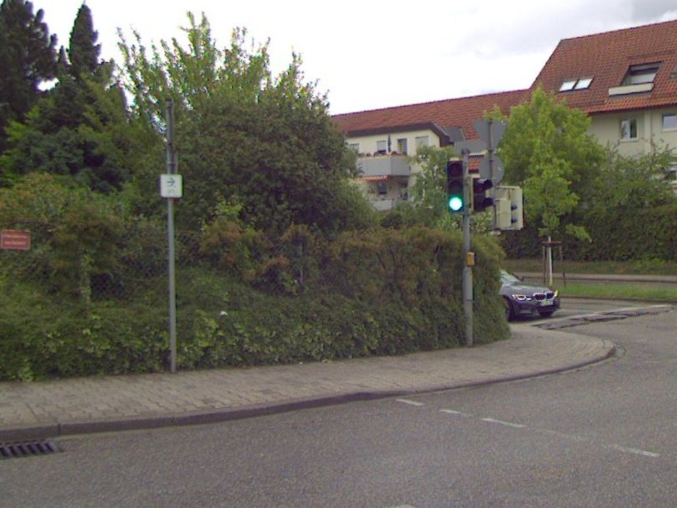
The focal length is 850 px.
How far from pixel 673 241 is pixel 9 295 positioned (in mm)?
35370

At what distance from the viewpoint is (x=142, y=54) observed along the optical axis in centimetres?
1669

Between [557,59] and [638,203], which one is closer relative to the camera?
[638,203]

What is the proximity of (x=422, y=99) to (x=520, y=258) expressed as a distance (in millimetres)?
22514

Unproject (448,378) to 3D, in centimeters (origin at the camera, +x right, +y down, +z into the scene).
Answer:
(130, 141, 1006)

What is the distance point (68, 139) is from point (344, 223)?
26.4ft

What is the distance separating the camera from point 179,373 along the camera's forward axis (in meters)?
9.42

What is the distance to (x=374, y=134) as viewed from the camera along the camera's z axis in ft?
196

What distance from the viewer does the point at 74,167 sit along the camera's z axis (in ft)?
60.5

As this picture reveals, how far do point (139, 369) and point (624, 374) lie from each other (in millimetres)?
5749

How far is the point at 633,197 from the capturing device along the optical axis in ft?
139

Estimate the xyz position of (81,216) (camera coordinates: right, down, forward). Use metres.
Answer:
(-2.84, -0.40, 9.46)

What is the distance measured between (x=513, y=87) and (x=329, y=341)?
166 feet

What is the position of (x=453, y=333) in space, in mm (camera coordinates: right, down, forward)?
(1837, 1220, 13597)

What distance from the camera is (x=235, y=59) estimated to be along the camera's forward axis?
56.5 feet

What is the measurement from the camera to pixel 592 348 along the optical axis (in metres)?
13.1

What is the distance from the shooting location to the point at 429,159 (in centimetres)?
3481

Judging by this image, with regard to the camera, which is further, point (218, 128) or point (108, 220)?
point (218, 128)

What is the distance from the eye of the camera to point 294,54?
1713 centimetres

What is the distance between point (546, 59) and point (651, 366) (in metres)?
47.0

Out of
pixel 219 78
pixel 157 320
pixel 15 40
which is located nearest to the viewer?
pixel 157 320

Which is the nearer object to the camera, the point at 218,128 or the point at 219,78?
the point at 218,128

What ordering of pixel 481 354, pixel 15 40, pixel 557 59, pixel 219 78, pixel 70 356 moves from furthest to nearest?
pixel 557 59
pixel 15 40
pixel 219 78
pixel 481 354
pixel 70 356
